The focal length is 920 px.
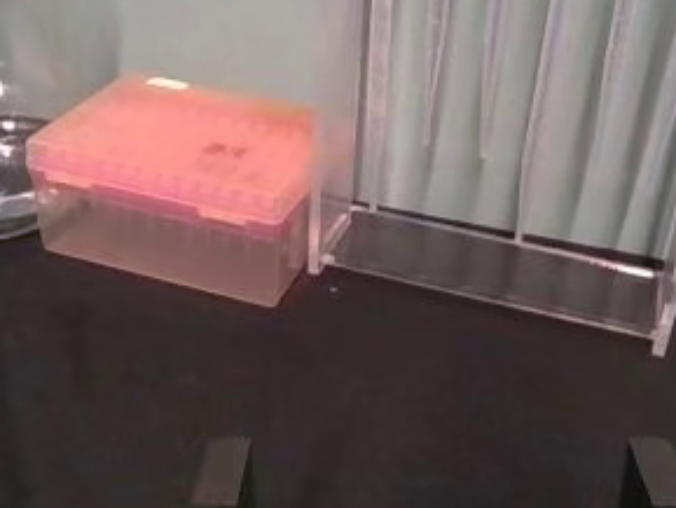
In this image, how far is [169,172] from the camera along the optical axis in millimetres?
373

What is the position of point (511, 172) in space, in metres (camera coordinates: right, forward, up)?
(0.080, 0.418, 0.038)

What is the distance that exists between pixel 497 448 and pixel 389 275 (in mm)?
104

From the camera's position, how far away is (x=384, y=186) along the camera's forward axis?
442 mm

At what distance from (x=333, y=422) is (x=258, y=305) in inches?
2.84

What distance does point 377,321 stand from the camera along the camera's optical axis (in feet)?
1.238

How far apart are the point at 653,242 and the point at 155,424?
23.3 centimetres

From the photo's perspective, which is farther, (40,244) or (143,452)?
(40,244)

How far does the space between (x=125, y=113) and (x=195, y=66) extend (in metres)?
0.053

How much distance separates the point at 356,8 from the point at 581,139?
11.4 cm

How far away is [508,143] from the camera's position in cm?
41.1

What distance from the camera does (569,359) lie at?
0.361 m

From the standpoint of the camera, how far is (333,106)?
402 mm

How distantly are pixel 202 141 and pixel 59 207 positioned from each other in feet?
0.215

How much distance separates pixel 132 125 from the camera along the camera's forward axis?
1.313 feet

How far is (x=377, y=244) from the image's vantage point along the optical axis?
419mm

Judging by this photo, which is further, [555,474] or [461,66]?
[461,66]

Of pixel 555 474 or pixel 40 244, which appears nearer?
pixel 555 474

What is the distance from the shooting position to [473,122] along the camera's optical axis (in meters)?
0.412

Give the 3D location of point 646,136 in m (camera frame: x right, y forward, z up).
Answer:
(0.133, 0.386, 0.050)

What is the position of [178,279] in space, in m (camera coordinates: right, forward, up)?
(-0.066, 0.392, -0.010)
